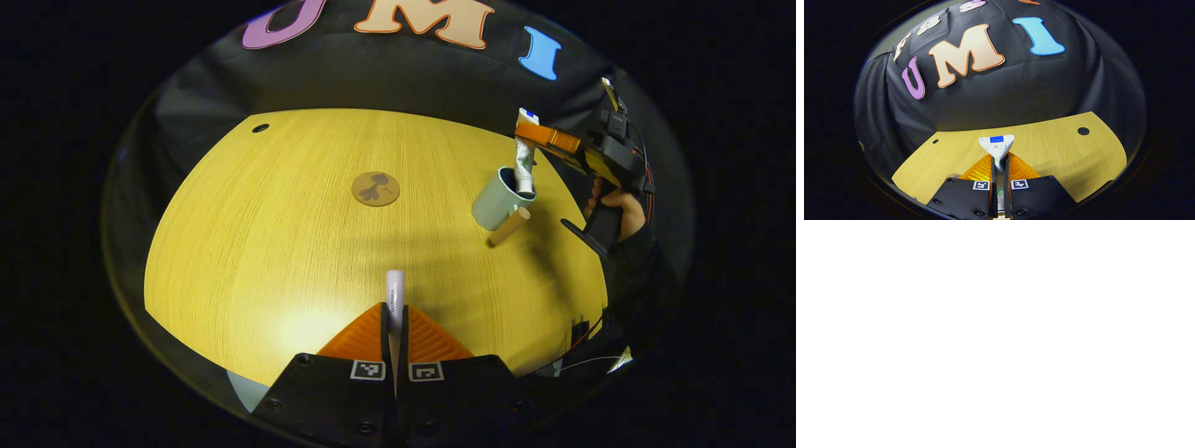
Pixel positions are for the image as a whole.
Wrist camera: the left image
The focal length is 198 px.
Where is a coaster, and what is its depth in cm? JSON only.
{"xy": [376, 188], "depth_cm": 33.9}
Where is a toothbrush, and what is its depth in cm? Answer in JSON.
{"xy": [394, 290], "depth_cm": 14.3}
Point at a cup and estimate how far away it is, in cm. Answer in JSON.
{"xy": [501, 199], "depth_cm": 28.3}
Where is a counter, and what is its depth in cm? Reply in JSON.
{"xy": [260, 248], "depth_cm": 24.4}
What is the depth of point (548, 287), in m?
0.294
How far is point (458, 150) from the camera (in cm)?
48.8
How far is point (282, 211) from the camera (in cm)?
28.5
